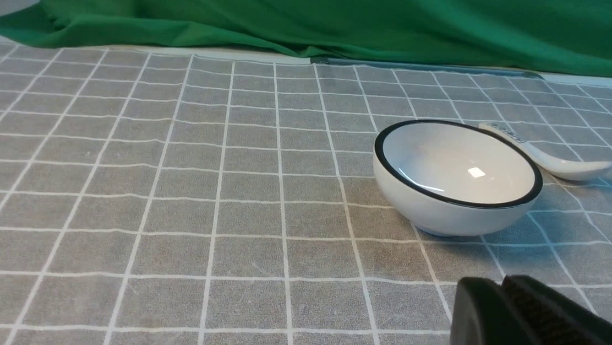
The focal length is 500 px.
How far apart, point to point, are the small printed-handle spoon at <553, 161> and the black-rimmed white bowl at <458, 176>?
12.3cm.
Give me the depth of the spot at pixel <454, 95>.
56.2cm.
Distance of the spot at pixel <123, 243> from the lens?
31.2cm.
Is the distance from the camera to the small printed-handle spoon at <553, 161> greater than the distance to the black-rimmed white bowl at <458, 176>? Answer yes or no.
Yes.
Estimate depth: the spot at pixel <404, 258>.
33.0cm.
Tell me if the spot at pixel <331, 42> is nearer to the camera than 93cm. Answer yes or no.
Yes.
